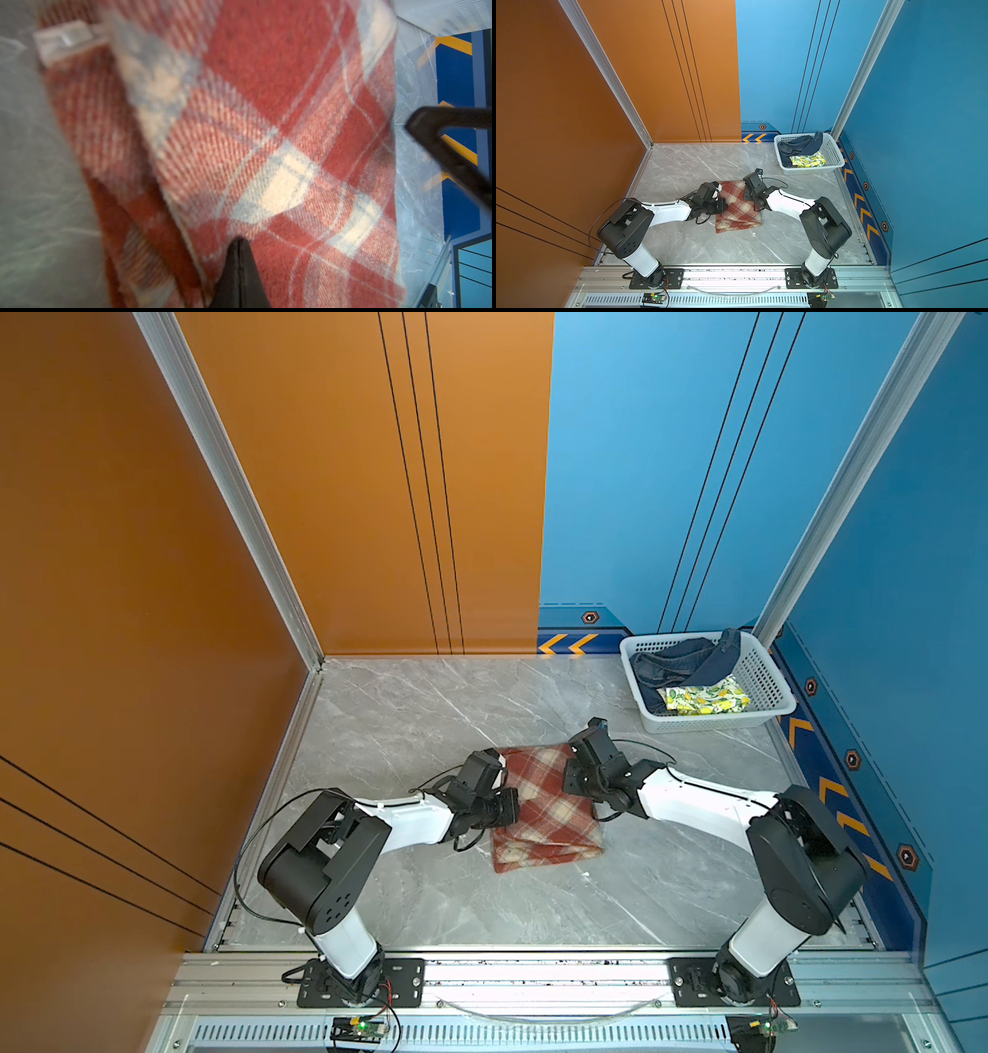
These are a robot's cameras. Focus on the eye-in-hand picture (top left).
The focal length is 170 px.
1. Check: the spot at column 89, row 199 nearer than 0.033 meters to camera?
Nope
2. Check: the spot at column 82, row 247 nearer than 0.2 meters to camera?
Yep
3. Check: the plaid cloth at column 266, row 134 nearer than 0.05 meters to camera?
Nope
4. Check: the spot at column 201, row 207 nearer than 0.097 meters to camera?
Yep
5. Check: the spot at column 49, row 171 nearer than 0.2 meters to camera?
Yep
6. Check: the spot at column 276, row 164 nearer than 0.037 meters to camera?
Nope
